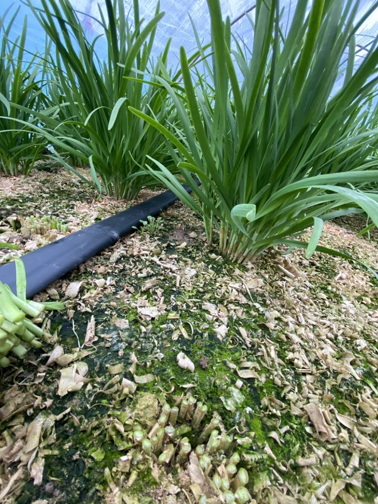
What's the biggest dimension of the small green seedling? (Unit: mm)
about 45 mm

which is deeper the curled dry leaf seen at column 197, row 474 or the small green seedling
the small green seedling

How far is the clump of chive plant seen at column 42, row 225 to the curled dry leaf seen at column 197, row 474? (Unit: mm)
about 311 mm

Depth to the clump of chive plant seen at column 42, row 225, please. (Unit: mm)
about 356 mm

